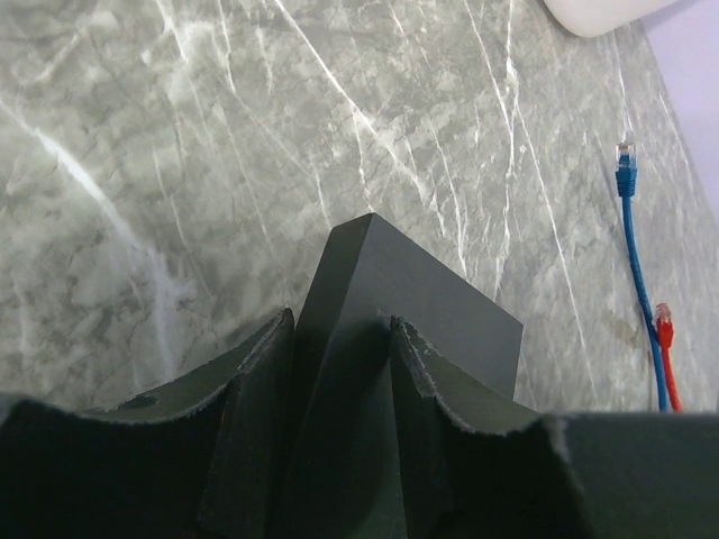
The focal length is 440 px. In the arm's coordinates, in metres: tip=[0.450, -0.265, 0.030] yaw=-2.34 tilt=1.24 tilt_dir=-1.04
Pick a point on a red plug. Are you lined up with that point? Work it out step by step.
Red plug: pixel (665, 328)
Going straight down, the gripper lands at: (340, 324)
Gap right in the image ≈ 0.319 m
Gap up in the image ≈ 0.028 m
Image right, in the arm's axes = (cos(yaw), sin(yaw)) = (cos(-2.34), sin(-2.34)) = (-0.696, -0.718)
Image up, in the arm's axes = (-sin(yaw), cos(yaw)) = (0.718, -0.696)
Move = gap right × image right + gap up × image up = 0.319 × (-0.696, -0.718) + 0.028 × (0.718, -0.696) = (-0.202, -0.249) m
Goal = tip + move = (0.450, -0.265) + (-0.202, -0.249) = (0.248, -0.514) m
Length of the move = √((-0.202)² + (-0.249)²) = 0.321 m
Lined up (within 0.02 m)? 0.321 ≥ 0.02, so no
